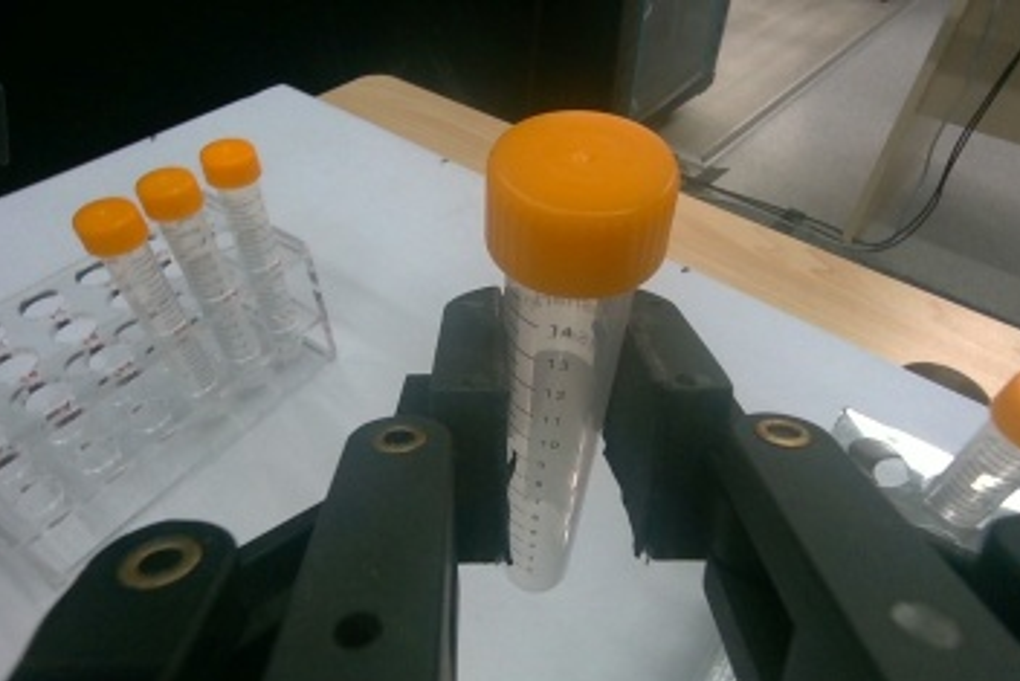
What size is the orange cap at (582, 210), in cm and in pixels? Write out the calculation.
Actual span ≈ 2.0 cm
Edge pixels: (582, 111), (582, 297)
Span in the image = 297 - 111 = 186 px
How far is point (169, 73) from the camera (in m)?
0.884
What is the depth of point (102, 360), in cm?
23.9
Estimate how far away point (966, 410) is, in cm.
30.9
